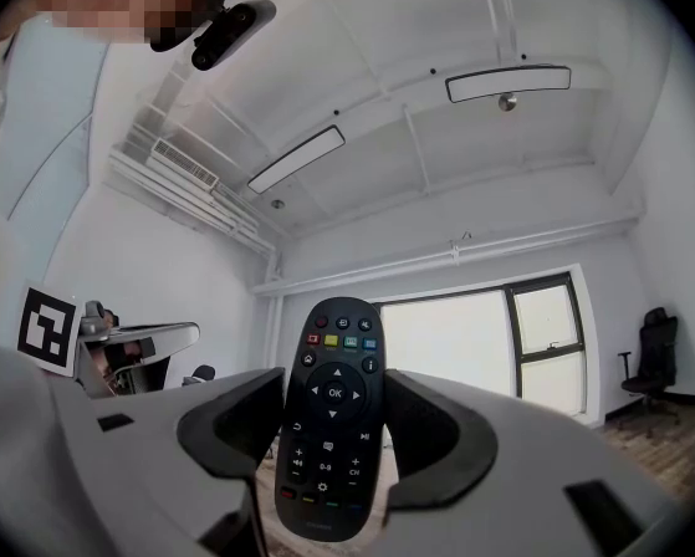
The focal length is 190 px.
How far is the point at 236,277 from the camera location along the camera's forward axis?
9.303 feet

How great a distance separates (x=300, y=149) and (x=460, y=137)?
182.6 centimetres

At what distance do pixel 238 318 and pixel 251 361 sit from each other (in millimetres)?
772

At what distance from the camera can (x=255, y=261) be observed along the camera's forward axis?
317.7cm

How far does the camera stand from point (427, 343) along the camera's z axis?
2237 millimetres

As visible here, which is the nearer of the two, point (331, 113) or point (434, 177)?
point (331, 113)

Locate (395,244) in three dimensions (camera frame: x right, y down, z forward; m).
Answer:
(0.637, -0.447, 2.412)

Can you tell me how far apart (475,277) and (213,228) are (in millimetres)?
3752

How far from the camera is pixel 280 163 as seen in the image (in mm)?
1615

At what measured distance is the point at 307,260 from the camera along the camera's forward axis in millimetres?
3084

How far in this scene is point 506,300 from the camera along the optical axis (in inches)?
73.95

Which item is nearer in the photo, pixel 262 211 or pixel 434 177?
pixel 434 177

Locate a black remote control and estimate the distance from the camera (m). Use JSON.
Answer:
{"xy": [332, 417], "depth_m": 0.093}

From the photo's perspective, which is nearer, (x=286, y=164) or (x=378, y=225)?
(x=286, y=164)

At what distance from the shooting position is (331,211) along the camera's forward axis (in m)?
3.028

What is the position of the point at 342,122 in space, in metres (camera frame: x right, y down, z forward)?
(-0.029, -1.679, 1.684)

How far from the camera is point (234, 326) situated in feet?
8.771

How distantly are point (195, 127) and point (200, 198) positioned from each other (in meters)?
0.932
